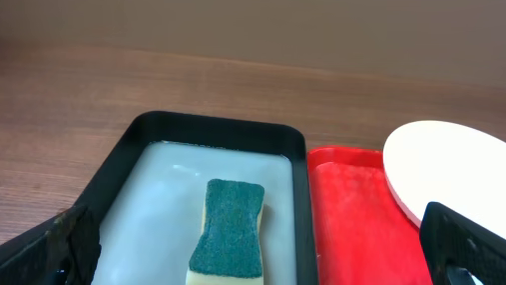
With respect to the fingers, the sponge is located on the left.
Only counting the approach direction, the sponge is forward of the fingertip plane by 0.087 metres.
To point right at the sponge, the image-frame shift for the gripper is down.
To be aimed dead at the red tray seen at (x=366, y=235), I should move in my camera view down.
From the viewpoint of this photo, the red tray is 0.298 metres away.
